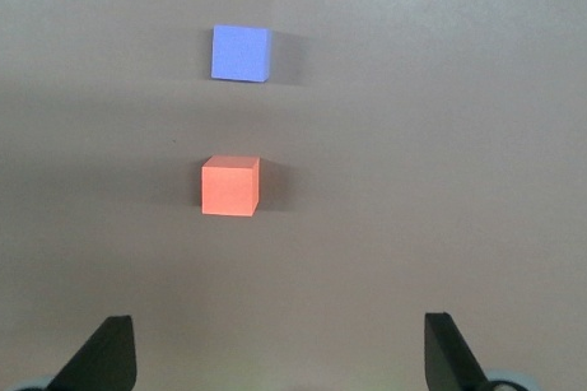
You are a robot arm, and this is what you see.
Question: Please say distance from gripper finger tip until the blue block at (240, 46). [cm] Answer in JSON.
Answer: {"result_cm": 43.8}

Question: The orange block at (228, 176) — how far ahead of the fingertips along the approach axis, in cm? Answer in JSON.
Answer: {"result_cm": 42.9}

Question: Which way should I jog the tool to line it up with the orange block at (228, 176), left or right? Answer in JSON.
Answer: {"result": "left"}

